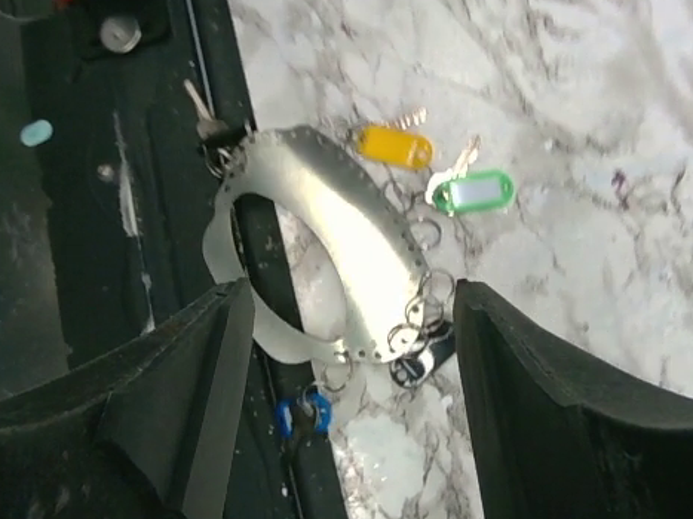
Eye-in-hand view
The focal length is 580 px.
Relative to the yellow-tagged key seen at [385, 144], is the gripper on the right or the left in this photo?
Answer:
left
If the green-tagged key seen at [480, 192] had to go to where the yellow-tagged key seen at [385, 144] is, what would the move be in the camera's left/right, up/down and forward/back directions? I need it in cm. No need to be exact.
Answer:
left by 6 cm, up by 3 cm, forward by 1 cm
